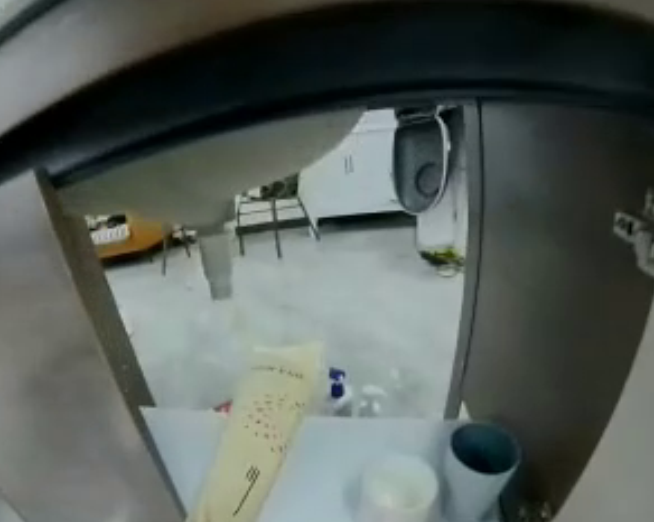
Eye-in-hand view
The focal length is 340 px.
Q: Now determine: pixel (334, 227) or pixel (337, 491), which is farther from the camera?
A: pixel (334, 227)
Q: Give me the difference in range between pixel (135, 269) and pixel (500, 460), the first being farther. In centimetres, please.
A: 226
Q: Find a white cup. Give the pixel, then the depth in centimetres.
A: (393, 507), 30 centimetres
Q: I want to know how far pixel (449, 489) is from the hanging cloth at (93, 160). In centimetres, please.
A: not found
